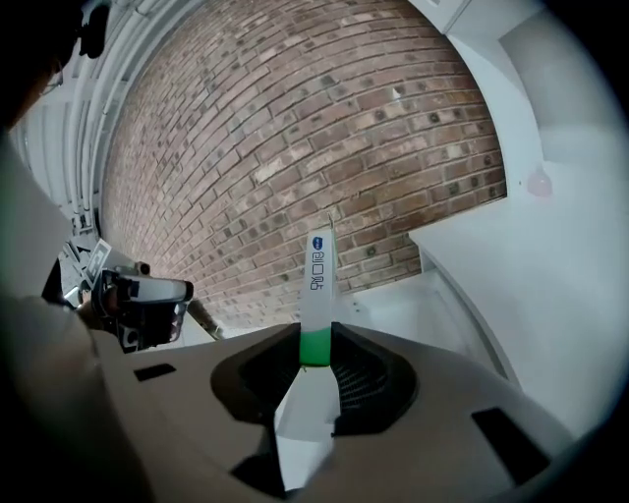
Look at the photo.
Estimate the camera's range to the surface at column 401, row 287. 383 millimeters
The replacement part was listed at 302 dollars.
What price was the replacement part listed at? The replacement part was listed at 302 dollars.
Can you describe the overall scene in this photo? A wide, round-edged camera view looks past a gripper towards a surface with a reddish-brown brick pattern. A slim white and green item with dark lettering is at the gripper, with white surfaces to the right. Dark equipment and pale pipe-like shapes can be seen on the left.
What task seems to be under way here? Picking up or moving a slim carton
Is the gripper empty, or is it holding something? Holding something
What's the camera depth reading for the surface at column 298, row 259? 602 millimeters
